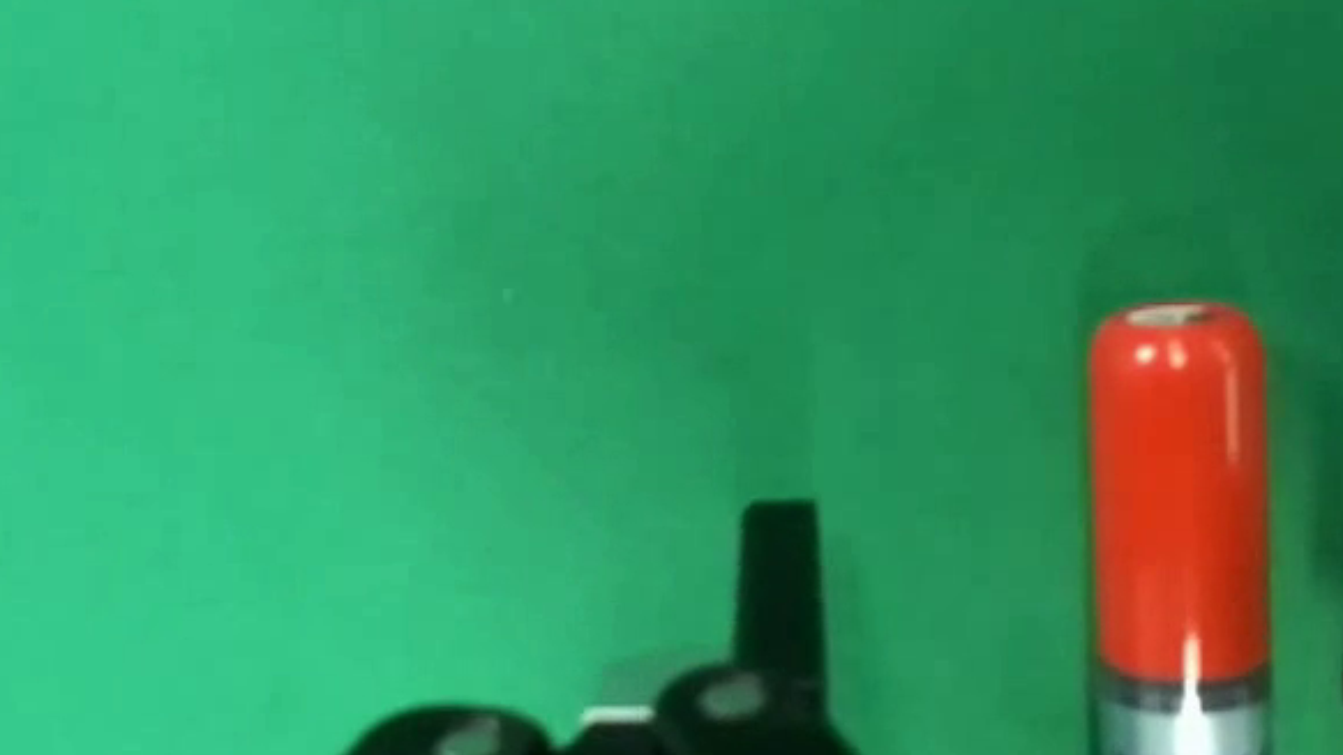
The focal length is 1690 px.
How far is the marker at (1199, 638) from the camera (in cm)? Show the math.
Real span ~ 1.7 cm
Edges: (1097, 640), (1270, 637)
Apparent span = sqrt((1270 - 1097)**2 + (640 - 637)**2) = 173 px
Depth = focal length * real span / apparent span = 1690 * 1.7 / 173 = 16.6 cm
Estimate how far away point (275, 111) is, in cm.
17.4
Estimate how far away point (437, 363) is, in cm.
18.0
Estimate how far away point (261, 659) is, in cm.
19.1
